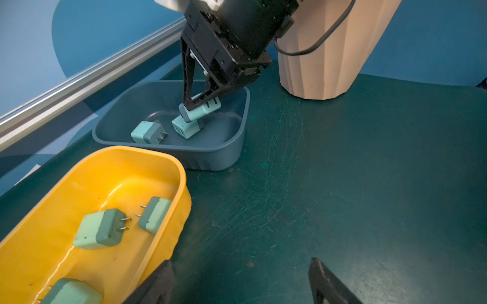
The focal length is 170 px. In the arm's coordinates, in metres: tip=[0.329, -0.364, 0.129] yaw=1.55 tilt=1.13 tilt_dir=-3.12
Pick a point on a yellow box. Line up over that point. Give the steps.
Yellow box: at (118, 184)
Spot straight below the gripper: (250, 279)
Gap right in the image ≈ -0.194 m
Gap up in the image ≈ 0.113 m
Image right, in the arm's axes = (cos(yaw), sin(yaw)) = (cos(1.55), sin(1.55)) = (0.021, 1.000)
Image up, in the arm's axes = (-sin(yaw), cos(yaw)) = (-1.000, 0.021)
Move = gap right × image right + gap up × image up = -0.194 × (0.021, 1.000) + 0.113 × (-1.000, 0.021) = (-0.117, -0.192) m
Goal = tip + move = (0.329, -0.364) + (-0.117, -0.192) = (0.212, -0.556) m
Distance to move = √((-0.117)² + (-0.192)²) = 0.225 m
Lined up before moving (within 0.02 m)? 0.225 ≥ 0.02, so no
